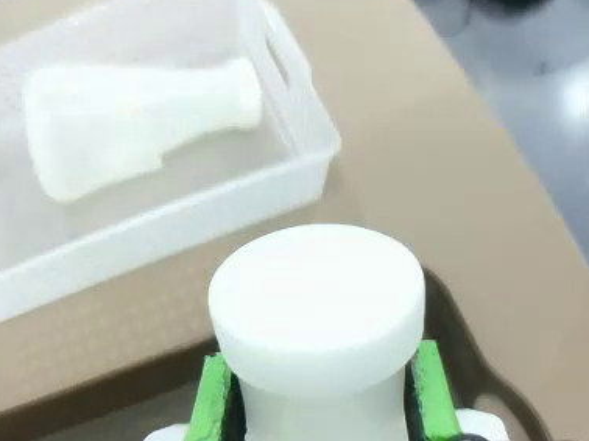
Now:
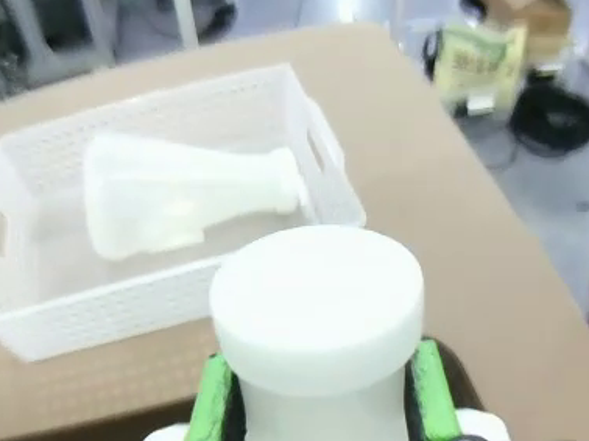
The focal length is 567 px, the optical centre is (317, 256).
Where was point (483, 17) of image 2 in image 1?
out of view
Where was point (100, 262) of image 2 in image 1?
[53, 206]
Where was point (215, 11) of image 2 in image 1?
out of view
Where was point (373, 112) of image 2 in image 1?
[332, 3]
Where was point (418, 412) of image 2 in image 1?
on the gripper
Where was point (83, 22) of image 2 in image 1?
out of view
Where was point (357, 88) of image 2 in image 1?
out of view
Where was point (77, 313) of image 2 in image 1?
[40, 274]
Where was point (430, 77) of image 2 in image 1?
out of view
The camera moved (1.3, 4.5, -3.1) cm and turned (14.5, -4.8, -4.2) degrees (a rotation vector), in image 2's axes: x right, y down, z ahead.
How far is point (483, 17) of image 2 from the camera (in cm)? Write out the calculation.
In image 1: out of view, so can't triangulate
Depth by eye ≈ 197.4 cm
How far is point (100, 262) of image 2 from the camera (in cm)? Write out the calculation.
In image 1: (53, 206)
Lens distortion: too large to triangulate
Depth by eye ≈ 46.3 cm
